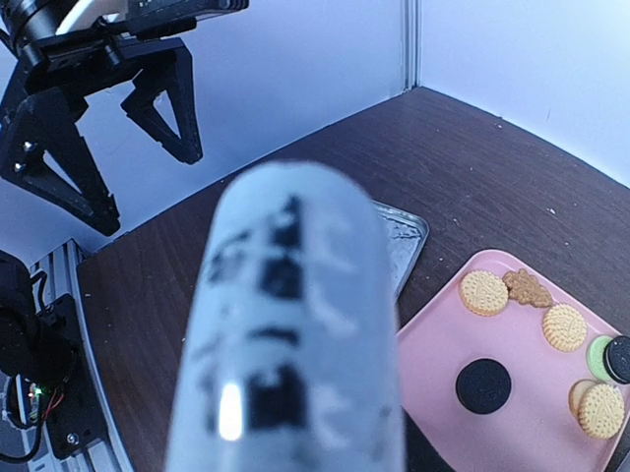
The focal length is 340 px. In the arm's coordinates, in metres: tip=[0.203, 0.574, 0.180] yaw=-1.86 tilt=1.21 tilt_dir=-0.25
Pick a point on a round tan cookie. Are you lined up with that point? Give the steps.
Round tan cookie: pixel (482, 289)
Spot straight below the gripper: (351, 463)
Gap right in the picture ~ 0.131 m
Gap up in the picture ~ 0.136 m
Picture right, in the arm's axes = (cos(yaw), sin(yaw)) = (cos(-1.86), sin(-1.86)) = (-0.285, -0.958)
Picture up, in the arm's axes = (-sin(yaw), cos(yaw)) = (0.958, -0.285)
Move = gap right * picture right + gap up * picture up = 0.131 * (-0.285, -0.958) + 0.136 * (0.958, -0.285) = (0.093, -0.164) m
Goal = tip + move = (0.203, 0.574) + (0.093, -0.164) = (0.296, 0.410) m
Length of the move = sqrt(0.093**2 + (-0.164)**2) = 0.189 m
Lined up (within 0.02 m)? 0.189 >= 0.02, so no
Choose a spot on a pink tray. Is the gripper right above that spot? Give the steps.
Pink tray: pixel (533, 435)
Spot straight below the gripper: (351, 463)
Gap right in the picture ~ 0.145 m
Gap up in the picture ~ -0.003 m
Picture right, in the arm's axes = (cos(yaw), sin(yaw)) = (cos(-1.86), sin(-1.86)) = (-0.285, -0.958)
Picture up, in the arm's axes = (-sin(yaw), cos(yaw)) = (0.958, -0.285)
Move = gap right * picture right + gap up * picture up = 0.145 * (-0.285, -0.958) + (-0.003) * (0.958, -0.285) = (-0.044, -0.138) m
Goal = tip + move = (0.203, 0.574) + (-0.044, -0.138) = (0.159, 0.436) m
Length of the move = sqrt((-0.044)**2 + (-0.138)**2) = 0.145 m
Lined up (within 0.02 m)? 0.145 >= 0.02, so no
